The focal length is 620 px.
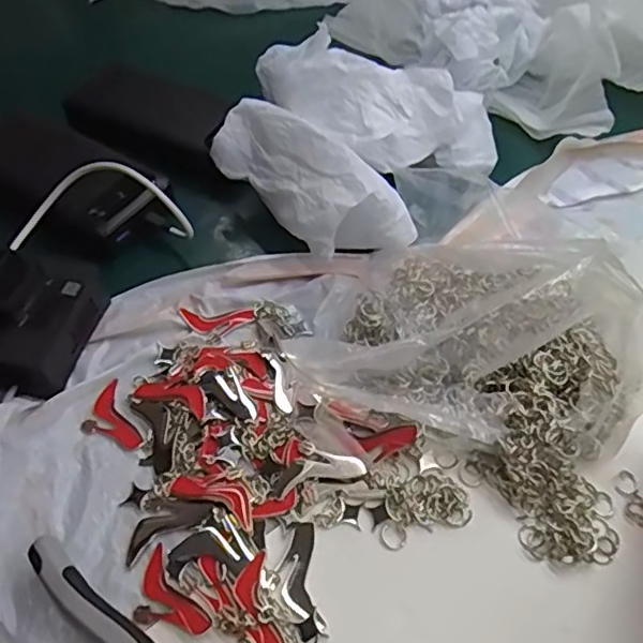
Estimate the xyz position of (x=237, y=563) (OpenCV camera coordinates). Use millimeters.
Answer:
(-39, 113, 289)

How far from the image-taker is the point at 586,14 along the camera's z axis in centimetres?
47.5

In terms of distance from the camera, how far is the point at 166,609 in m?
0.284

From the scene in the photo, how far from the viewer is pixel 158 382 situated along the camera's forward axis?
353 millimetres

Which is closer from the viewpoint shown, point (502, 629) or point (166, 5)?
point (502, 629)

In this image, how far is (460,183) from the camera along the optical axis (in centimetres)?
39.9

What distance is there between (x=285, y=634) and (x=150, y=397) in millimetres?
146

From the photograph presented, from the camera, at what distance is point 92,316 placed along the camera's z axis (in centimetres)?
37.2

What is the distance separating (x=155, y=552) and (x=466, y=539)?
5.96 inches

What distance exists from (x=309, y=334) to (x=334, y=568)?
137mm

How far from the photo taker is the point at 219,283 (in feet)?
1.302

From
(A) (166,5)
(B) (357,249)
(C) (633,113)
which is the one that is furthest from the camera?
(A) (166,5)

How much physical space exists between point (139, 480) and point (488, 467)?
0.596ft

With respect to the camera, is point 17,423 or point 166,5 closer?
point 17,423

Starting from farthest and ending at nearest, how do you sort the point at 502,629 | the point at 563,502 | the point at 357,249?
the point at 357,249
the point at 563,502
the point at 502,629

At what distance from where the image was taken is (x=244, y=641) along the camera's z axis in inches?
10.72

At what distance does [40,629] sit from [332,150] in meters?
0.296

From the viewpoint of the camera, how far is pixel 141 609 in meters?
0.284

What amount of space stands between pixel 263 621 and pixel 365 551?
0.192ft

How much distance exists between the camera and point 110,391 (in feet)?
1.158

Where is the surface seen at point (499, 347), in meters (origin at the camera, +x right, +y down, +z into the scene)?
(0.098, 0.014, 0.341)

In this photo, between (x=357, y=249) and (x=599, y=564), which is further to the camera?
(x=357, y=249)

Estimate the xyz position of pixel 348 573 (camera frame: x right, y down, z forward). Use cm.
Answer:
(1.3, 12.0, 29.4)
